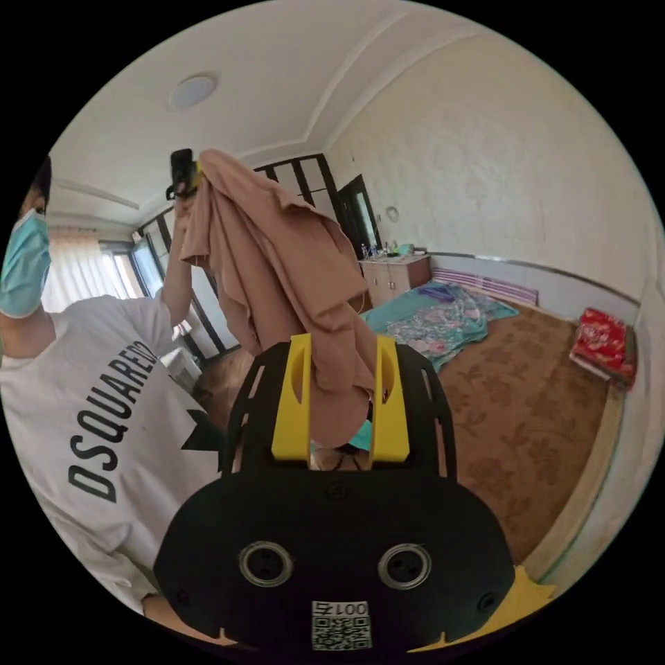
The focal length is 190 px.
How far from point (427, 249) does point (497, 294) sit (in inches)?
48.34

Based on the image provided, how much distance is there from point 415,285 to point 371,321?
40.13 inches

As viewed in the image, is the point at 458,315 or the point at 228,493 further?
the point at 458,315

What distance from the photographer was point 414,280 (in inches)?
96.86

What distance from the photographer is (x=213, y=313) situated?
13.285 feet

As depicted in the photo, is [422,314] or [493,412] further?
[422,314]

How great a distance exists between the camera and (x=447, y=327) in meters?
1.469

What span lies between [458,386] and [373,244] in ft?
11.353

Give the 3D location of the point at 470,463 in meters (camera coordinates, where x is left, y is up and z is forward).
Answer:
(-0.585, -0.528, 0.610)

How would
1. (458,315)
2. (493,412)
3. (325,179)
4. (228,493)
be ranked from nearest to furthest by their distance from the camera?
(228,493), (493,412), (458,315), (325,179)

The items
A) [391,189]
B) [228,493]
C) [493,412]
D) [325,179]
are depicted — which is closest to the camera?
[228,493]

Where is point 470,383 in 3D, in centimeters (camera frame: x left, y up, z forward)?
(-78.7, -25.2, 95.1)

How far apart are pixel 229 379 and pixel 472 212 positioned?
4528mm

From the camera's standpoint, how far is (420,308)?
1.925 m

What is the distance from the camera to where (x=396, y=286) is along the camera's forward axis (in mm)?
2748

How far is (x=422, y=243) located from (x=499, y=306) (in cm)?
147.0

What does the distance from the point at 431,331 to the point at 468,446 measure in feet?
3.316

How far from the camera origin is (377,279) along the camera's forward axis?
3.181 m

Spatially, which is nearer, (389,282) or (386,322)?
(386,322)

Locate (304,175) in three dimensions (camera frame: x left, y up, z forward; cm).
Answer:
(66.6, 375.8, 354.2)

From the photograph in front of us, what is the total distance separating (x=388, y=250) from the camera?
3160mm

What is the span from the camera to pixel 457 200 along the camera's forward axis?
156.3 cm

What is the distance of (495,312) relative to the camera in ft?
4.633
